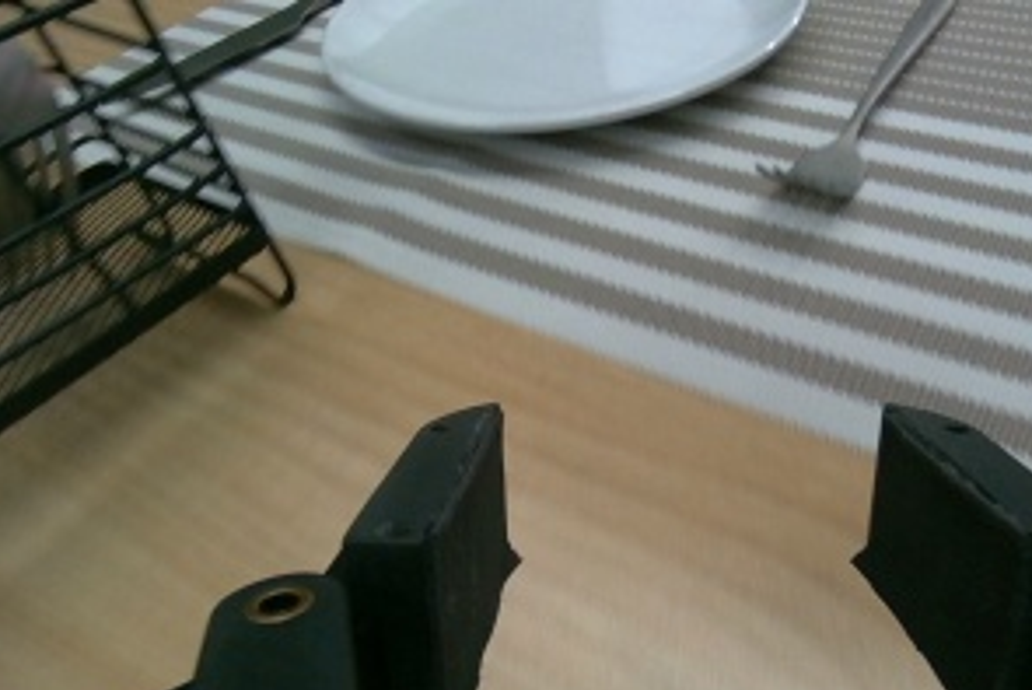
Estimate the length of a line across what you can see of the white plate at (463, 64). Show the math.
Physical size ≈ 16.9 cm
Opposite edges: (327, 66), (757, 66)
Size in pixels = 757 − 327 = 430 px
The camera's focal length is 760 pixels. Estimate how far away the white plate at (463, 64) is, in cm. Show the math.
Distance = focal length × physical size ÷ size in pixels = 760 × 16.9 ÷ 430 = 29.9 cm
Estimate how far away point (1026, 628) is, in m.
0.070
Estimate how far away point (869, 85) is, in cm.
27.5
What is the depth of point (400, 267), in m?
0.239
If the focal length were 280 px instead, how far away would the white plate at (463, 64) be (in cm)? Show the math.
Distance = focal length × physical size ÷ size in pixels = 280 × 16.9 ÷ 430 = 11.0 cm
